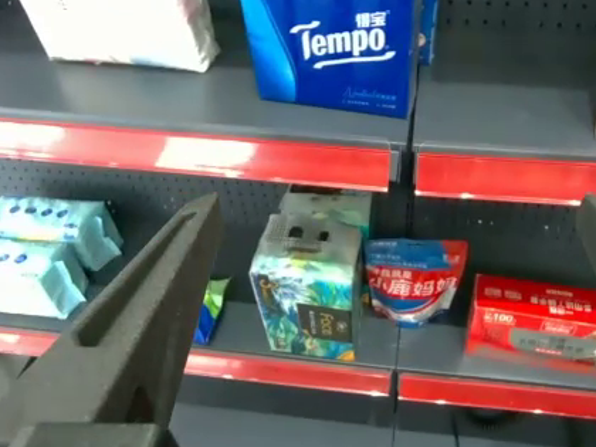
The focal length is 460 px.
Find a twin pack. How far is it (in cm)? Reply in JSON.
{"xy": [531, 317], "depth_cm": 63.8}
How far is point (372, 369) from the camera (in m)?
0.706
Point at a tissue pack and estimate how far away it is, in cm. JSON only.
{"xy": [329, 13], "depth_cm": 40.6}
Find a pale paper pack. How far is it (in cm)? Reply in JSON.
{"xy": [118, 14], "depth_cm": 50.4}
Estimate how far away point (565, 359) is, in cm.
67.9
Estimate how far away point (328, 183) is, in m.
0.442
